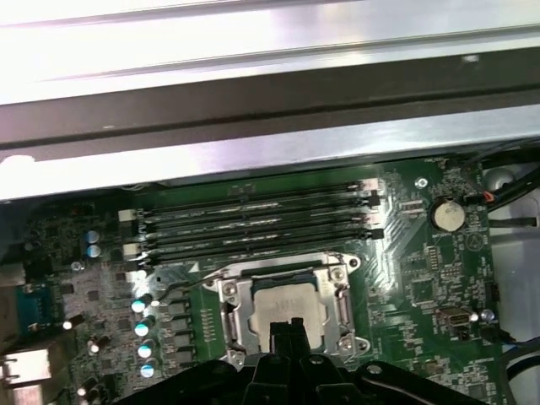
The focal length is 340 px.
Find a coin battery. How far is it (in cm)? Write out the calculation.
Pixel: (447, 213)
Endpoints: (434, 202), (459, 228)
Span in pixels = sqrt((459 - 434)^2 + (228 - 202)^2) = 36 px
True span: about 2.3 cm
Distance from the camera = focal length * true span / span in pixels = 340 * 2.3 / 36 = 21.7 cm
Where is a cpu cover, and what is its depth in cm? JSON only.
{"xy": [229, 308], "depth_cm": 21.5}
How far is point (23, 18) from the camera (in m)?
0.226
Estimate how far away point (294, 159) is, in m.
0.068
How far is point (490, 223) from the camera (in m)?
0.239
